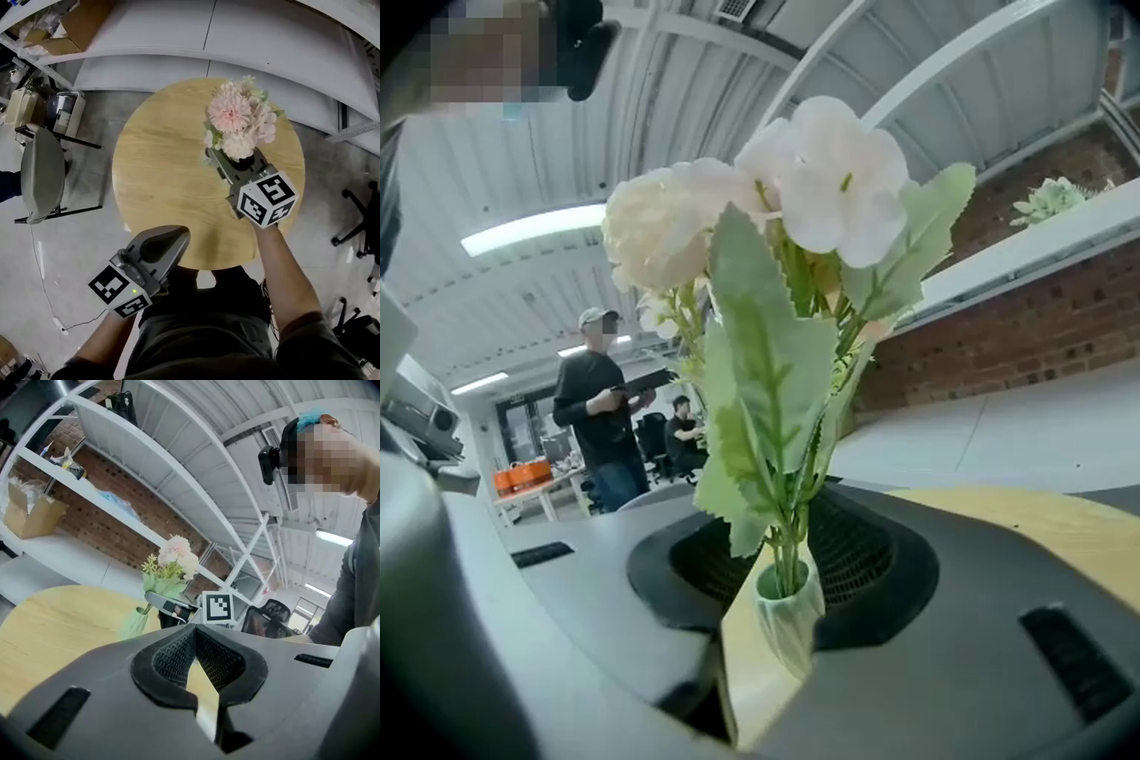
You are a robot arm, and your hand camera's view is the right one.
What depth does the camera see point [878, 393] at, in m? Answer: 1.258 meters.
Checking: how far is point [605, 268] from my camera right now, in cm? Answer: 239.4 centimeters.
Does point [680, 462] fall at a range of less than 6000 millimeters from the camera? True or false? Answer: True.
